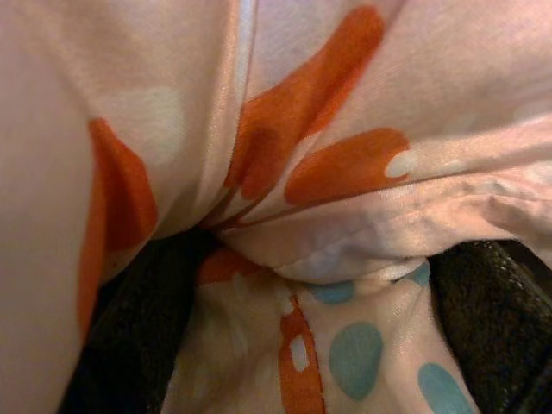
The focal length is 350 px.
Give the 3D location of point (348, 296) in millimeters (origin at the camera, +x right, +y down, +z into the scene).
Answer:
(17, 22, 83)

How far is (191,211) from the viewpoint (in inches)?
2.91

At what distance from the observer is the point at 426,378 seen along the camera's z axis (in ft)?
0.238

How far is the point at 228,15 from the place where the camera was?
0.055 meters

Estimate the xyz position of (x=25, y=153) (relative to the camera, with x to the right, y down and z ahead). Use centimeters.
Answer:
(-4.7, -1.0, 6.4)

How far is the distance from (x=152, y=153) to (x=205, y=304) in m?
0.044

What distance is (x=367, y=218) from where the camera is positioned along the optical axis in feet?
0.233

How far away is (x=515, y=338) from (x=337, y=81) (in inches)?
2.21

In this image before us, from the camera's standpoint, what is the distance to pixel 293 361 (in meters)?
0.077

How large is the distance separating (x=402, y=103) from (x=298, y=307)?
0.168 ft

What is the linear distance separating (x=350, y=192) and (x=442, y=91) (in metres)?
0.024

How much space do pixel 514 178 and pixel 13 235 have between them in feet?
0.330

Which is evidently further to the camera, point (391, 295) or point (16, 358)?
point (391, 295)

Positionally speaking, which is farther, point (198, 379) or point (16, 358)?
point (198, 379)

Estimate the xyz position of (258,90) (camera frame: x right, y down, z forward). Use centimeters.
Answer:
(-0.3, -2.0, 6.0)

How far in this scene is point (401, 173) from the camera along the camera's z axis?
0.222 feet

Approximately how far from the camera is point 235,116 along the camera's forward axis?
0.061 meters

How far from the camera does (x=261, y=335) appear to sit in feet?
0.267

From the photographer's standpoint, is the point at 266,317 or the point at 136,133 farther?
the point at 266,317

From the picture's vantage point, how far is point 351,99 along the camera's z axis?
6.1 cm
